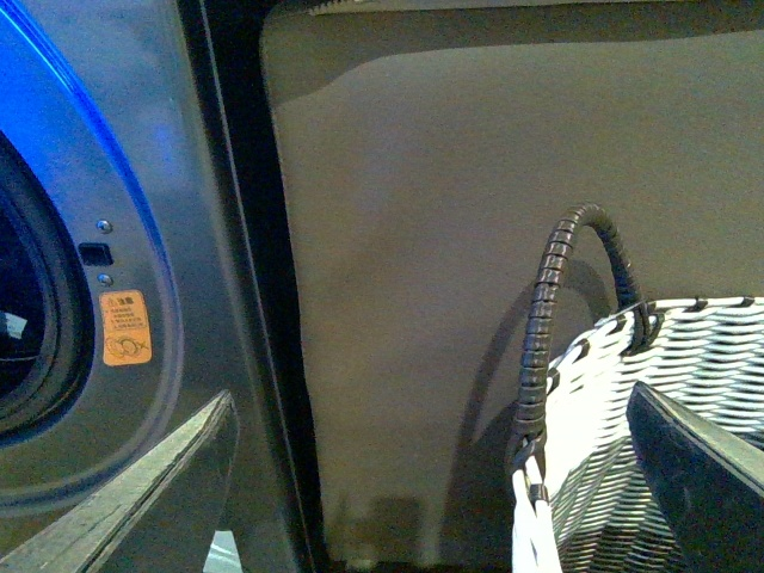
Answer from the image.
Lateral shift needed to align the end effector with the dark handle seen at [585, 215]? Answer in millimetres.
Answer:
89 millimetres right
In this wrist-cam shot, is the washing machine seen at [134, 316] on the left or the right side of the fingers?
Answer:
Left
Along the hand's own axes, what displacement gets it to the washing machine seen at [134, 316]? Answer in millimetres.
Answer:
185 millimetres left; 114 millimetres down; 206 millimetres forward
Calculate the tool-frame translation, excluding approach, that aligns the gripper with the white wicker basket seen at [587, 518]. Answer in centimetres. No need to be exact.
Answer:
19 centimetres right; 34 centimetres down
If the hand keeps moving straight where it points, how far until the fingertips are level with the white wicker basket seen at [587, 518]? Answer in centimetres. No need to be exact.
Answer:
20 centimetres
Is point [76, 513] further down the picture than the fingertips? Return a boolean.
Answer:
True
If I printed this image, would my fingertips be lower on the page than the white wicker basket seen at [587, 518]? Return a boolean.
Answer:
False
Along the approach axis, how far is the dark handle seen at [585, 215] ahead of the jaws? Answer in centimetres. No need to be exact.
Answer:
14 centimetres
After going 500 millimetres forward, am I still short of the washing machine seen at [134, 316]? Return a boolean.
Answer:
False
